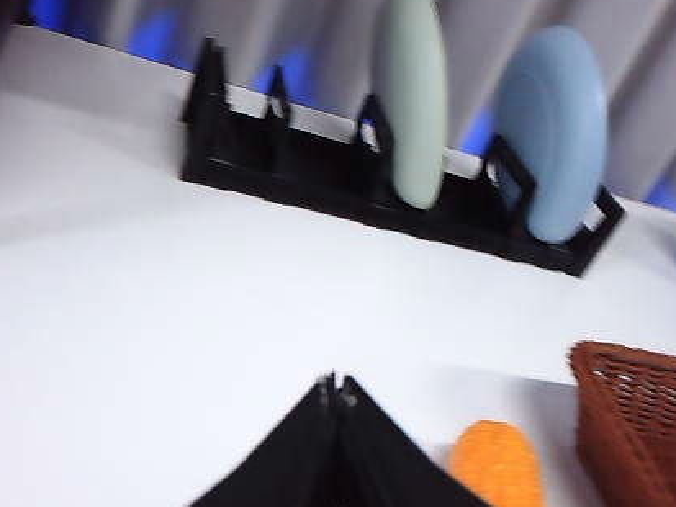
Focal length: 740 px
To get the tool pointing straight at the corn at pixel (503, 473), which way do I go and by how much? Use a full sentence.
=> To aim the arm at the corn at pixel (503, 473), jog it 3.3 inches to the right and 6.6 inches down.
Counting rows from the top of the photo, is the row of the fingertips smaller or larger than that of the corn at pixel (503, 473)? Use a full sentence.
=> The row number is smaller for the fingertips.
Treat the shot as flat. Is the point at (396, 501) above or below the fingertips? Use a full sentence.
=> In the shot, the point at (396, 501) is below the fingertips.
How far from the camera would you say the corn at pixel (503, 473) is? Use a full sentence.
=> The image puts the corn at pixel (503, 473) at a depth of 14.9 inches.
